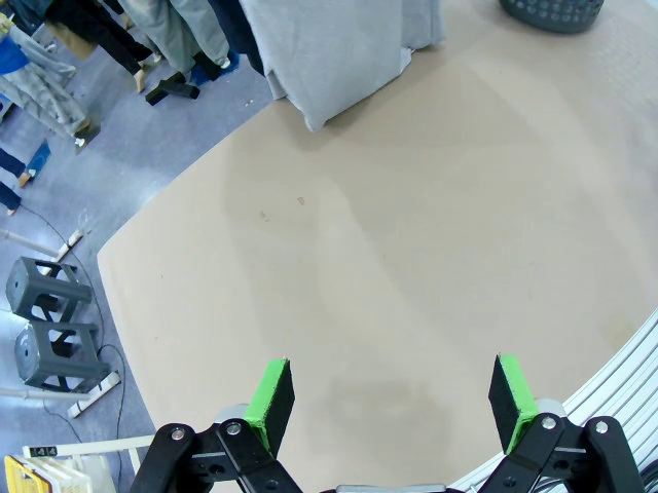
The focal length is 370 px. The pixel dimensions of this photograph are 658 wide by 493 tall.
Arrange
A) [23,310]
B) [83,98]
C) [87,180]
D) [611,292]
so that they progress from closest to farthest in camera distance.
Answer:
[611,292]
[23,310]
[87,180]
[83,98]

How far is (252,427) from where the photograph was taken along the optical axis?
3.85 inches

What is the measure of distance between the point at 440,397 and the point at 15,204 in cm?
334.1

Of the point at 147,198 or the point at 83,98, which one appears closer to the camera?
the point at 147,198

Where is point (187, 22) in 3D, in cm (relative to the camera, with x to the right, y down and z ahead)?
(-74.8, -123.3, 164.2)

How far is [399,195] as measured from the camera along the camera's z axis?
0.458m

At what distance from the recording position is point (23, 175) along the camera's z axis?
2.296 m

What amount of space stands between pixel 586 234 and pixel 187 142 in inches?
74.11

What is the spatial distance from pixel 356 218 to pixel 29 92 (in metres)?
2.476

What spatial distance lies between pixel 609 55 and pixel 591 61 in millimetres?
45

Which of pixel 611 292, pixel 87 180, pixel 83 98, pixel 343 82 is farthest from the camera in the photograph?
pixel 83 98

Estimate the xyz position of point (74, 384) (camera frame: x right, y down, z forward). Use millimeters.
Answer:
(-1359, 722, 1592)

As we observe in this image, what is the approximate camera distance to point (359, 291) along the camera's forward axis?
0.441m

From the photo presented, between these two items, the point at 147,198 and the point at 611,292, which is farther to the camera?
the point at 147,198

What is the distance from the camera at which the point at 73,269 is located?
186.6 centimetres

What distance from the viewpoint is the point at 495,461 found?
0.336 metres

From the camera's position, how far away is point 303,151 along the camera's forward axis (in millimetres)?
519

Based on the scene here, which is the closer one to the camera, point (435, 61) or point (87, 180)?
point (435, 61)

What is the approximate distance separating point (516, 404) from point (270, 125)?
1.754 feet

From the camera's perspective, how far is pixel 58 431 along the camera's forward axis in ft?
5.282

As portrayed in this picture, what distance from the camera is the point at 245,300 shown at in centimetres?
48.4

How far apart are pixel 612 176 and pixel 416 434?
16.01 inches

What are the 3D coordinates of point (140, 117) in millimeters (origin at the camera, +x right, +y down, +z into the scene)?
(-1170, -838, 2037)
